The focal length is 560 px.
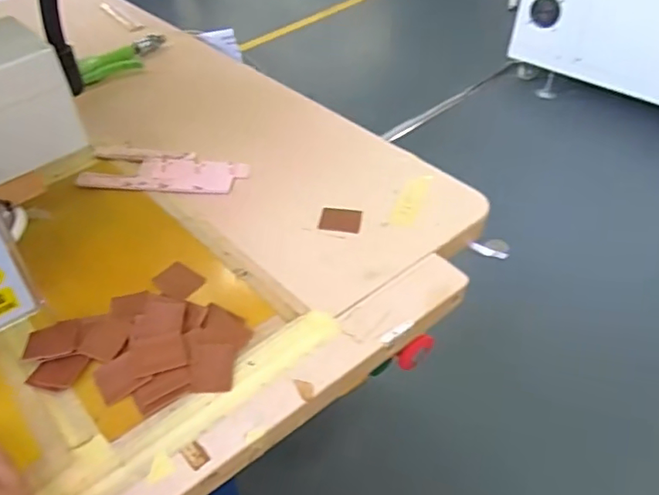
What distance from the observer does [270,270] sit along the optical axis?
0.500 metres

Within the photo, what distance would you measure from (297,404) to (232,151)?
1.078 ft

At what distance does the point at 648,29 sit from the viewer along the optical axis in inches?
77.77

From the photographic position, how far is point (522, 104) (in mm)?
2351

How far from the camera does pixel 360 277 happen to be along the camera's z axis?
1.627ft

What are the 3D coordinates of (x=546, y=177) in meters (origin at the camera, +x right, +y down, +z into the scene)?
(0.892, -0.289, 2.468)

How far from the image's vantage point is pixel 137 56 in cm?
78.3

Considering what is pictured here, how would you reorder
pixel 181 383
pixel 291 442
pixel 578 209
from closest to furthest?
pixel 181 383
pixel 291 442
pixel 578 209

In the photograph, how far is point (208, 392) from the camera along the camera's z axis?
15.85 inches

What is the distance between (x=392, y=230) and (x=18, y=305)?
0.327 metres

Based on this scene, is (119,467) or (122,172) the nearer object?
(119,467)

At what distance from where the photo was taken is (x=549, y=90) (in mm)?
2273

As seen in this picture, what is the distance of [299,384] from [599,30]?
81.24 inches

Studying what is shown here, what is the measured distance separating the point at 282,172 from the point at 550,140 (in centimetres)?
204.4

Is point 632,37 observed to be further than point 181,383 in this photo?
Yes

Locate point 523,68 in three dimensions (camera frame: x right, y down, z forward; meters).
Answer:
(0.744, -0.696, 2.308)

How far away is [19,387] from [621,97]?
2.263m

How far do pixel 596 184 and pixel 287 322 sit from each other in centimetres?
224.3

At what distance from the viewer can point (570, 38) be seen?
211.4 cm

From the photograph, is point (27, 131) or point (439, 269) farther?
point (439, 269)

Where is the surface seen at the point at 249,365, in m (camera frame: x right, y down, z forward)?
(-0.062, 0.090, 0.420)

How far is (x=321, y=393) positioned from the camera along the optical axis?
1.353 feet

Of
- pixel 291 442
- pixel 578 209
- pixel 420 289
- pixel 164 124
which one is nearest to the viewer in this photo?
pixel 420 289
